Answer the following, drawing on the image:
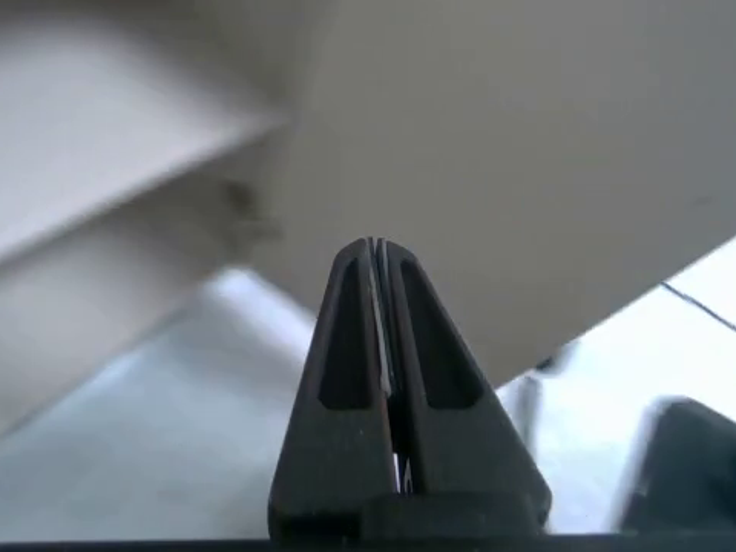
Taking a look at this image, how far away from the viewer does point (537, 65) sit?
0.39 metres

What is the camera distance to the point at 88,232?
67.0 cm

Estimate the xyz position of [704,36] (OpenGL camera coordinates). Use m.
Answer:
(0.219, 0.157, -0.338)

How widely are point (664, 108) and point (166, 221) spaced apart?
0.63m

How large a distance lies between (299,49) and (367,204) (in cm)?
17.0

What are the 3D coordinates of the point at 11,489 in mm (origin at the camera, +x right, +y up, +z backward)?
(-443, -266, -588)

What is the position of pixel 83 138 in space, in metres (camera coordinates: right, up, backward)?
(-0.250, 0.121, -0.426)

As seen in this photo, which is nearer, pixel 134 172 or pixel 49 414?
pixel 134 172

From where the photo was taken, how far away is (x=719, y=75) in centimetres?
34.8

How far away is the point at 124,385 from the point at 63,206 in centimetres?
40.8

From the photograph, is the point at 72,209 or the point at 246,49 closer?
the point at 72,209

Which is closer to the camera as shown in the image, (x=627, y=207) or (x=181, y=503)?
(x=627, y=207)

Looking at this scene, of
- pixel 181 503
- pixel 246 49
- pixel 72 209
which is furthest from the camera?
pixel 181 503

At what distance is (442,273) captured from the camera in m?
0.57

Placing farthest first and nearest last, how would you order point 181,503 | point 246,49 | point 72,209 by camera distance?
point 181,503, point 246,49, point 72,209

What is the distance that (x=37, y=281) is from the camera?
60.6cm

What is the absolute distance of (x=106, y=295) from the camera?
64.2 centimetres

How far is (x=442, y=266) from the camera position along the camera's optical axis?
1.844 ft

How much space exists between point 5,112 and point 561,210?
493 mm

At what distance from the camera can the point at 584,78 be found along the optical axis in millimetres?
384

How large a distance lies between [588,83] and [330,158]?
25.4 centimetres

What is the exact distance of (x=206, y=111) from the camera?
502 mm

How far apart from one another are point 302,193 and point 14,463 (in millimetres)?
502
